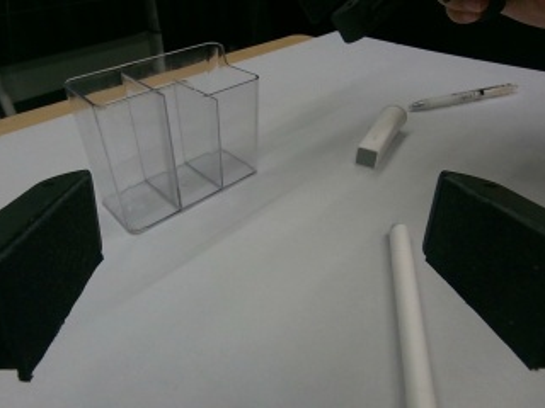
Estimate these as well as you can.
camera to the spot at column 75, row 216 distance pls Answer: 3.2 inches.
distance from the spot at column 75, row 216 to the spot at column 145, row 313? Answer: 5.8 inches.
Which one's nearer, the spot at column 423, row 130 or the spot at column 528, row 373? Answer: The spot at column 528, row 373.
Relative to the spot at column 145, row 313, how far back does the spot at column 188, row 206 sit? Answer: 3.3 inches.
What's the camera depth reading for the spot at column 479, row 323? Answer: 8.5 inches.
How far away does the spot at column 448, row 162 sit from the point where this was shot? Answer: 13.9 inches.
